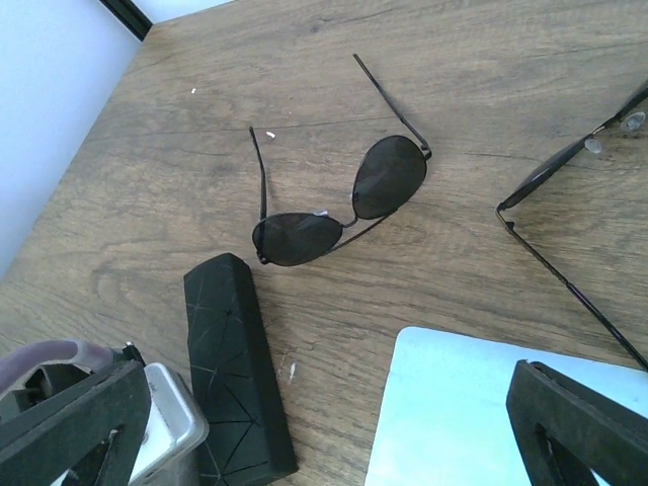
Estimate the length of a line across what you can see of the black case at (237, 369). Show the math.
Actual span ≈ 5.6 cm
Edge pixels: (191, 376), (271, 365)
Span in pixels = √((271 - 191)² + (376 - 365)²) = 81 px
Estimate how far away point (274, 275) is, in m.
0.320
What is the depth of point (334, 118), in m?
0.365
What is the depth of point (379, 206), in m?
0.280
